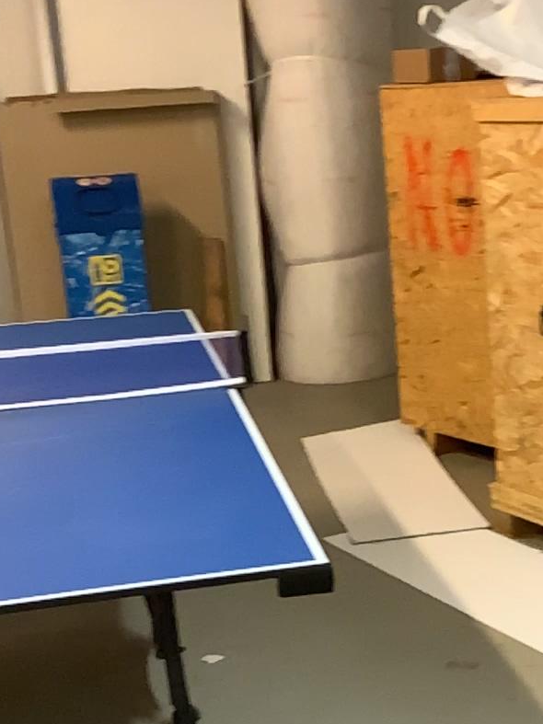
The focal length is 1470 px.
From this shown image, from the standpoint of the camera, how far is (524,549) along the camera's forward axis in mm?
4476

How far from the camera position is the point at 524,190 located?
14.3 ft

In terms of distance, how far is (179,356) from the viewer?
12.2 feet

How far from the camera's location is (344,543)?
4.68 metres

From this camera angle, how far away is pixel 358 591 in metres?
4.27

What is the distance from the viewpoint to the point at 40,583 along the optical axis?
2331mm

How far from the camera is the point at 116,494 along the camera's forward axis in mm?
2801

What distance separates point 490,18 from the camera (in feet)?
14.3
